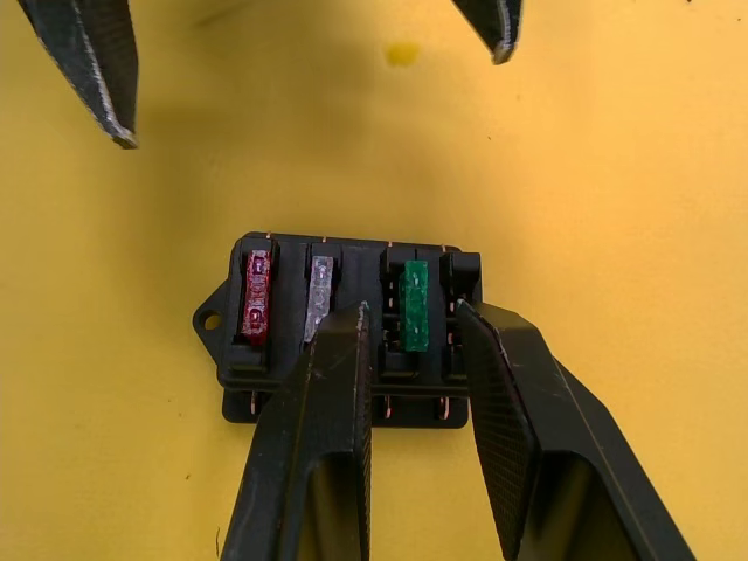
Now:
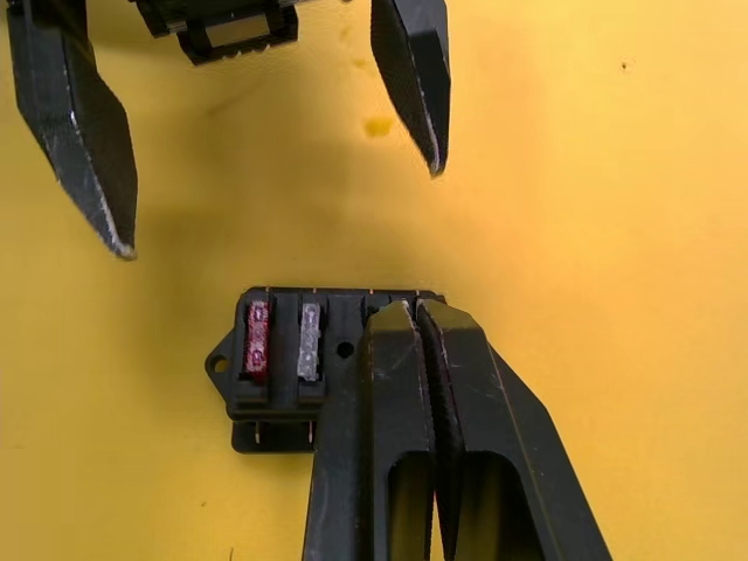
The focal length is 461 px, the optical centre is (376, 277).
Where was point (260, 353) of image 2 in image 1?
[259, 313]
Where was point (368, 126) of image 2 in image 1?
[390, 54]
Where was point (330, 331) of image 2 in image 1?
[343, 289]
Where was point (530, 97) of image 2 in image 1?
[580, 30]
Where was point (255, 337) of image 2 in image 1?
[253, 293]
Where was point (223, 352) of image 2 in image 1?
[215, 307]
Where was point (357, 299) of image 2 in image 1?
[376, 253]
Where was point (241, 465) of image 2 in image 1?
[232, 437]
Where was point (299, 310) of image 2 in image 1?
[308, 262]
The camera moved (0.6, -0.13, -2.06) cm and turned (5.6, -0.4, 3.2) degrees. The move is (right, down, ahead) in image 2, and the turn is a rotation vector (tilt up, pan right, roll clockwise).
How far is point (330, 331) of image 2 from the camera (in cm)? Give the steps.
Match in image 1: (343, 289)
Lens distortion: small
Corrected for the turn = (343, 289) rotated by (-5.6, 0.4, -3.2) degrees = (348, 336)
Parallax in x = 348 - 330 = 18 px
Pixels from centre = 348 - 376 = -28 px
Depth = (focal length * move right - pixels from centre * move ahead) / parallax = (461 * 0.6 - (-28) * (-2.06)) / 18 = (276.6 - 57.68) / 18 = 218.92 / 18 = 12.2 cm
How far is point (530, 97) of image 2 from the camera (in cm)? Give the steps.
Match in image 1: (580, 30)
Lens distortion: small
Corrected for the turn = (580, 30) rotated by (-5.6, 0.4, -3.2) degrees = (562, 74)
Parallax in x = 562 - 530 = 32 px
Pixels from centre = 562 - 376 = 186 px
Depth = (focal length * move right - pixels from centre * move ahead) / parallax = (461 * 0.6 - 186 * (-2.06)) / 32 = (276.6 - (-383.16)) / 32 = 659.76 / 32 = 20.6 cm
